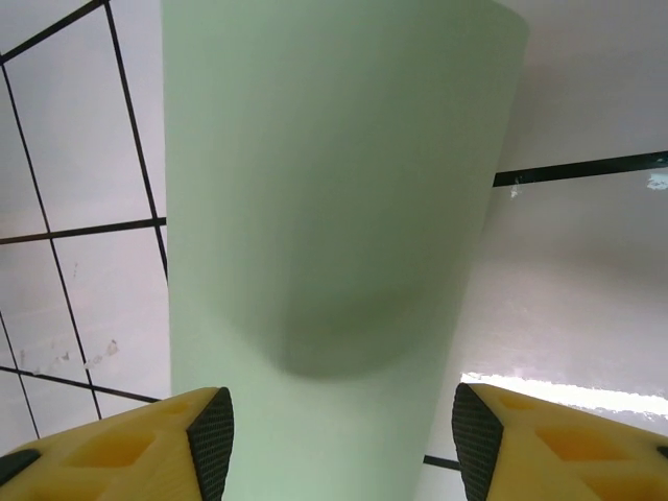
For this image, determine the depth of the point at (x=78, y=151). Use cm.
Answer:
21.4
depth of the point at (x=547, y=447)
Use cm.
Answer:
6.4
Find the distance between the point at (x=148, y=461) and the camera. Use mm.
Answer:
61
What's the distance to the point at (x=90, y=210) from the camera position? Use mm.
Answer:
221
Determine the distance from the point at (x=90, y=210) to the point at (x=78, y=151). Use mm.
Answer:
31
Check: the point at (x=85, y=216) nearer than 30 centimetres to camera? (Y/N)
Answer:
Y
